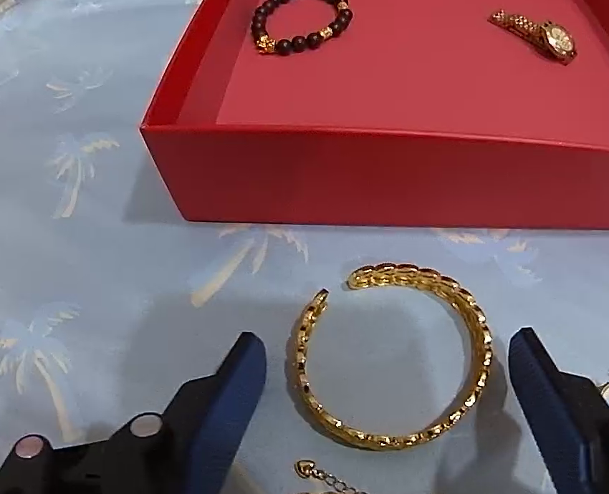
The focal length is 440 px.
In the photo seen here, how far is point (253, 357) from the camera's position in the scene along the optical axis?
0.109 metres

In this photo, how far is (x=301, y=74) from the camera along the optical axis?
0.657 ft

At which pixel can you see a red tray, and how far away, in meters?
(456,177), 0.127 meters

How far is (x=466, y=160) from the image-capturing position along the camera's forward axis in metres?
0.119

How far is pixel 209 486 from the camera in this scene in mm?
76

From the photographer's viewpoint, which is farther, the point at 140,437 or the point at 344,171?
the point at 344,171

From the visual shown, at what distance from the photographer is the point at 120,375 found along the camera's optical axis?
12.6 centimetres

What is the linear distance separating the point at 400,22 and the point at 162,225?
0.170 m

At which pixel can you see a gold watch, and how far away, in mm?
(539, 34), 202 mm

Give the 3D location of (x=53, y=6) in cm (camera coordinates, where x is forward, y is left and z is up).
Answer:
(25.4, 19.7, 17.0)

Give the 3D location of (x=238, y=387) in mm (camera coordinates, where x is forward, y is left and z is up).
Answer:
(98, 16, -32)

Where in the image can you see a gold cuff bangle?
(391, 356)

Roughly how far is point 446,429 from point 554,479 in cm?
4.1

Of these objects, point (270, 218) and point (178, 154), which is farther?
point (270, 218)

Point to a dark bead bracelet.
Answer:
(302, 21)

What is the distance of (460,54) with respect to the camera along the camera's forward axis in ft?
0.674

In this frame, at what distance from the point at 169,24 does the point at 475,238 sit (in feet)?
0.747

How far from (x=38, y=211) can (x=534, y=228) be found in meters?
0.205

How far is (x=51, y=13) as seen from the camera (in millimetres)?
253

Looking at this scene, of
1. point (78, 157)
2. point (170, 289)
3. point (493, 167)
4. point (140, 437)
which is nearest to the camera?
point (140, 437)

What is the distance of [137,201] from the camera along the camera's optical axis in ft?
0.553
